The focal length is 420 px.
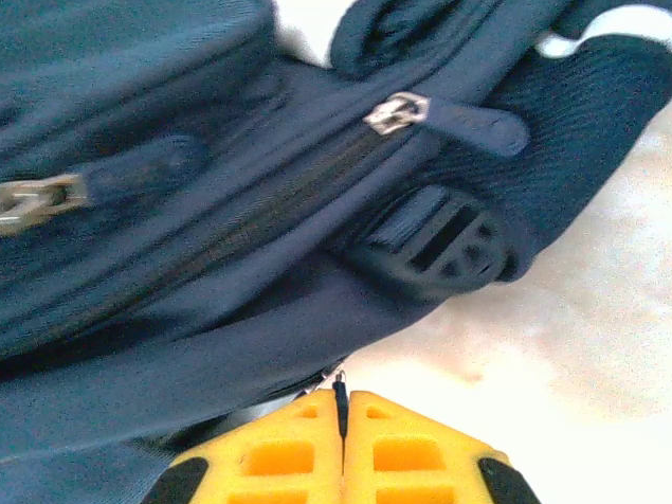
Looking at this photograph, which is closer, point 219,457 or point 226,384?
point 219,457

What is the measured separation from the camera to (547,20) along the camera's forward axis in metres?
0.134

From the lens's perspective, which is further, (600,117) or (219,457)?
(600,117)

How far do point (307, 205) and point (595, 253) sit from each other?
0.137 m

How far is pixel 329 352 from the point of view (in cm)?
10.5

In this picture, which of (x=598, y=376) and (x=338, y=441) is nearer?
(x=338, y=441)

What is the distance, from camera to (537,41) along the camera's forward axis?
0.453ft

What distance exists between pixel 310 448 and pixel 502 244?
0.077 metres

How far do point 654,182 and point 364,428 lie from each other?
0.181 m

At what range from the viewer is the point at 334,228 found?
4.35 inches

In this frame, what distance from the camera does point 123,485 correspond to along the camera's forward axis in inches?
5.87

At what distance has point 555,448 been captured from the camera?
0.522 feet

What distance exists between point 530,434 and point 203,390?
0.438 feet

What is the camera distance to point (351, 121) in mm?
115

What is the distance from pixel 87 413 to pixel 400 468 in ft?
0.222

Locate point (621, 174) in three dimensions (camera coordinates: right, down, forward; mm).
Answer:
(127, -35, 184)

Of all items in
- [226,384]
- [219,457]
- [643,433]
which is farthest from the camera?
[643,433]

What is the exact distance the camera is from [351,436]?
0.070m

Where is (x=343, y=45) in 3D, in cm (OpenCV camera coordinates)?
(0.2, -6.9, 13.9)

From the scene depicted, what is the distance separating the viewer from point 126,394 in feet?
0.299

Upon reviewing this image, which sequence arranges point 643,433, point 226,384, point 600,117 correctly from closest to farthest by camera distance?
point 226,384 → point 600,117 → point 643,433

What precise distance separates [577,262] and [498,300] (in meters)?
0.037

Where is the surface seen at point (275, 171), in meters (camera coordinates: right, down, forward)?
(-0.016, -0.021, 0.108)
